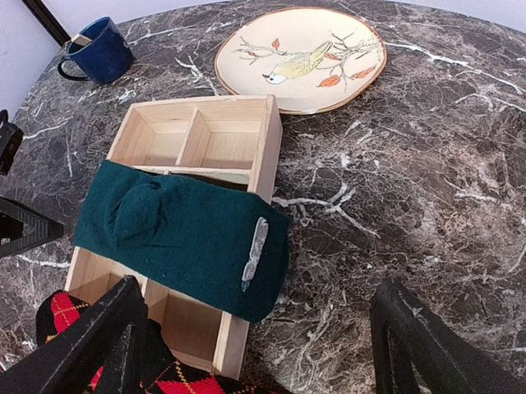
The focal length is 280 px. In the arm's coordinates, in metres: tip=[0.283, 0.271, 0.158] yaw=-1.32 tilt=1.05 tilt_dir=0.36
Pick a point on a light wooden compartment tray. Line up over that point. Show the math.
Light wooden compartment tray: at (222, 139)
Going straight down, the gripper lands at: (293, 311)
Gap right in the picture ≈ -0.065 m
Gap up in the picture ≈ 0.172 m
Picture right, in the arm's axes = (cos(yaw), sin(yaw)) = (cos(-1.32), sin(-1.32)) = (0.248, -0.969)
Picture up, in the arm's axes = (-sin(yaw), cos(yaw)) = (0.969, 0.248)
Move = gap right × picture right + gap up × picture up = -0.065 × (0.248, -0.969) + 0.172 × (0.969, 0.248) = (0.151, 0.106) m
Target = tip + move = (0.283, 0.271) + (0.151, 0.106) = (0.434, 0.377) m
Distance to move = √(0.151² + 0.106²) = 0.184 m
Already lined up (within 0.02 m)? 0.184 ≥ 0.02, so no
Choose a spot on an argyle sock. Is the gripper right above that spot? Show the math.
Argyle sock: at (165, 375)
Going straight down, the gripper lands at: (293, 311)
Gap right in the picture ≈ -0.070 m
Gap up in the picture ≈ -0.044 m
Picture right, in the arm's axes = (cos(yaw), sin(yaw)) = (cos(-1.32), sin(-1.32)) = (0.248, -0.969)
Picture up, in the arm's axes = (-sin(yaw), cos(yaw)) = (0.969, 0.248)
Move = gap right × picture right + gap up × picture up = -0.070 × (0.248, -0.969) + (-0.044) × (0.969, 0.248) = (-0.060, 0.057) m
Target = tip + move = (0.283, 0.271) + (-0.060, 0.057) = (0.223, 0.328) m
Distance to move = √((-0.060)² + 0.057²) = 0.083 m
Lined up (within 0.02 m)? 0.083 ≥ 0.02, so no
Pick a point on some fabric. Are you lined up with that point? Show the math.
Fabric: at (182, 230)
Going straight down, the gripper lands at: (293, 311)
Gap right in the picture ≈ -0.073 m
Gap up in the picture ≈ 0.055 m
Picture right, in the arm's axes = (cos(yaw), sin(yaw)) = (cos(-1.32), sin(-1.32)) = (0.248, -0.969)
Picture up, in the arm's axes = (-sin(yaw), cos(yaw)) = (0.969, 0.248)
Move = gap right × picture right + gap up × picture up = -0.073 × (0.248, -0.969) + 0.055 × (0.969, 0.248) = (0.035, 0.084) m
Target = tip + move = (0.283, 0.271) + (0.035, 0.084) = (0.318, 0.355) m
Distance to move = √(0.035² + 0.084²) = 0.091 m
Lined up (within 0.02 m)? 0.091 ≥ 0.02, so no
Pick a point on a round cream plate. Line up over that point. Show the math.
Round cream plate: at (315, 57)
Going straight down, the gripper lands at: (293, 311)
Gap right in the picture ≈ 0.045 m
Gap up in the picture ≈ 0.272 m
Picture right, in the arm's axes = (cos(yaw), sin(yaw)) = (cos(-1.32), sin(-1.32)) = (0.248, -0.969)
Picture up, in the arm's axes = (-sin(yaw), cos(yaw)) = (0.969, 0.248)
Move = gap right × picture right + gap up × picture up = 0.045 × (0.248, -0.969) + 0.272 × (0.969, 0.248) = (0.275, 0.024) m
Target = tip + move = (0.283, 0.271) + (0.275, 0.024) = (0.558, 0.295) m
Distance to move = √(0.275² + 0.024²) = 0.276 m
Already lined up (within 0.02 m)? 0.276 ≥ 0.02, so no
